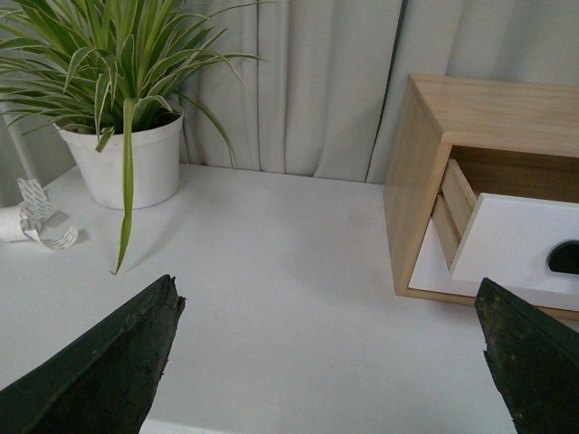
Say whether point (305, 29) sits closer to the lens than point (304, 394) does. Answer: no
For my depth test, please say which of point (230, 317) and point (257, 381) is the farther object. Answer: point (230, 317)
If I'm looking through this camera, how far away is point (228, 419)? Answer: 12.3 inches
Which sits closer to the camera, point (407, 250) or point (204, 254), in this frame? Answer: point (407, 250)
Measure the straight-line distance from point (228, 419) to point (305, 29). Answer: 20.5 inches
